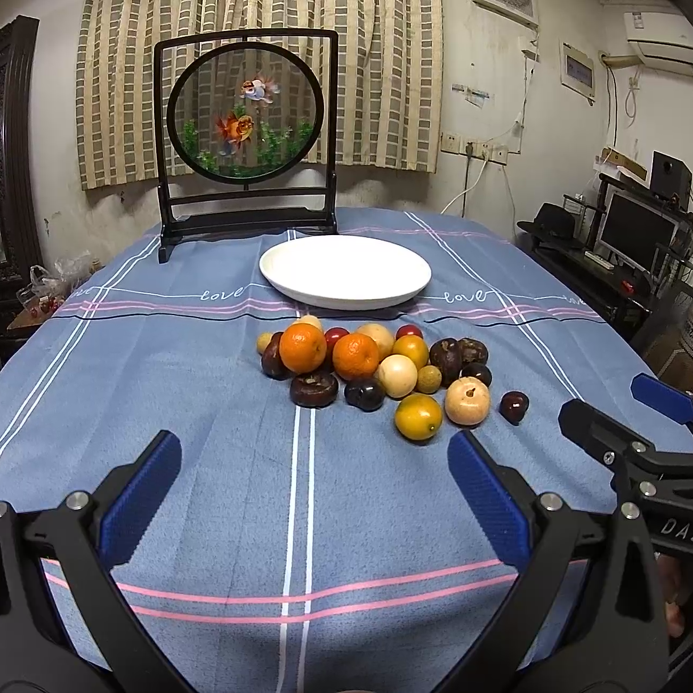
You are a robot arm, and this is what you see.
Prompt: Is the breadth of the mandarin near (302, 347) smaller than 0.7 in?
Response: no

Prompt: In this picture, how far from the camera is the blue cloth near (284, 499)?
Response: 20.9 cm.

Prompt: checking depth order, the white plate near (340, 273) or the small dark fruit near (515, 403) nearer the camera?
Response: The small dark fruit, it seems.

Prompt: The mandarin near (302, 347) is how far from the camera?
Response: About 28.3 cm from the camera.

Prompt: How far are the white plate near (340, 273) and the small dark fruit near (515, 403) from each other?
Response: My estimate is 33.2 cm.

